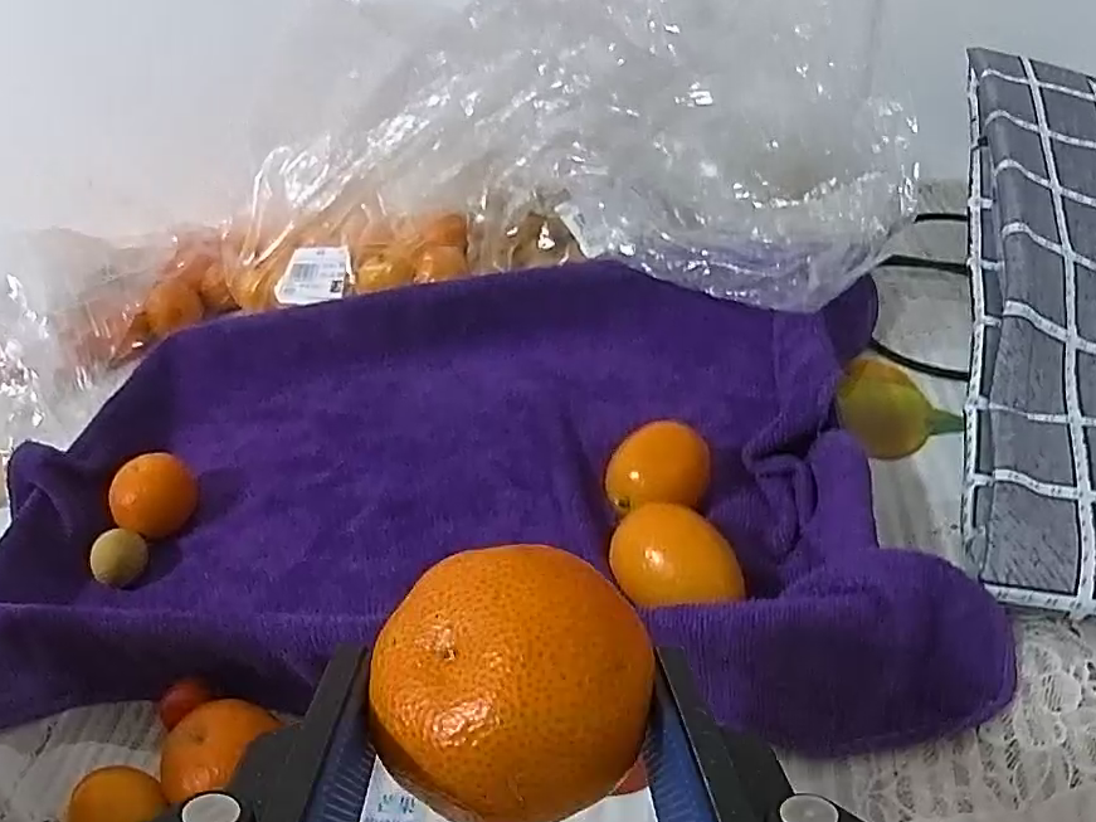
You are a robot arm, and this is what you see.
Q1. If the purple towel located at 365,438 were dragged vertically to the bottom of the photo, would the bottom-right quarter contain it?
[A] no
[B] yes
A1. [A] no

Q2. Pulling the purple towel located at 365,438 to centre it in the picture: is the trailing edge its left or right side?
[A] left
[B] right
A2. [A] left

